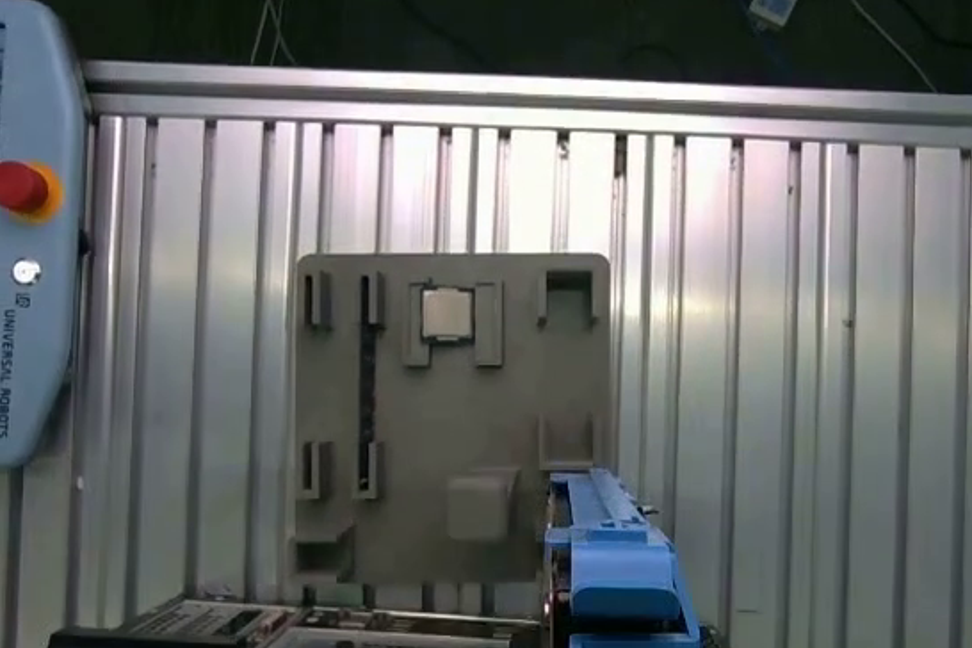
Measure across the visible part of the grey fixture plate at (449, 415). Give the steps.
Actual size ~ 20.6 cm
Edge pixels: (296, 432), (607, 432)
Size in the image = 607 - 296 = 311 px
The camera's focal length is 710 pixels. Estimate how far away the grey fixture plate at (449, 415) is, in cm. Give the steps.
Distance from the camera = focal length * actual size / size in the image = 710 * 20.6 / 311 = 47.0 cm
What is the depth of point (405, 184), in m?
0.48
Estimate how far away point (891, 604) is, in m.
0.48
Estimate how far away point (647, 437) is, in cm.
47.9
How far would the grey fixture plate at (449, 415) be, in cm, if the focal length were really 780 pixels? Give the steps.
Distance from the camera = focal length * actual size / size in the image = 780 * 20.6 / 311 = 51.7 cm
